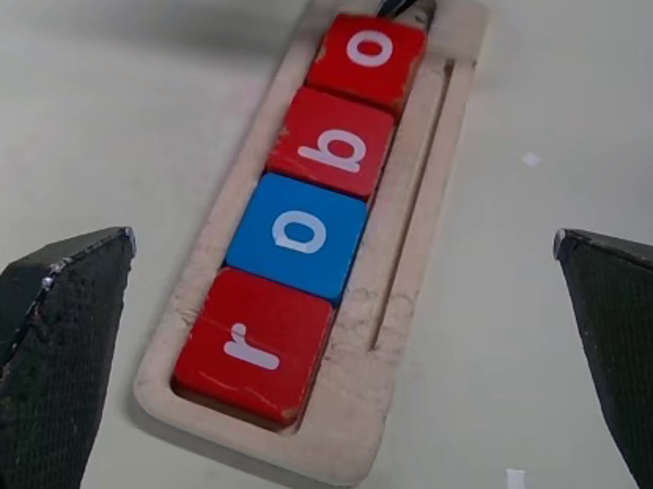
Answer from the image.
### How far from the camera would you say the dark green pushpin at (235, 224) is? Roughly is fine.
not in frame

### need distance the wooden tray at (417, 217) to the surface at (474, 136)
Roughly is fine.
4 cm

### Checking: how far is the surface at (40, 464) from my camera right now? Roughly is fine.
7 cm

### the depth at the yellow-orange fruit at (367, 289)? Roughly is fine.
not found

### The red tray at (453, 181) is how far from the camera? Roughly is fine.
not in the image

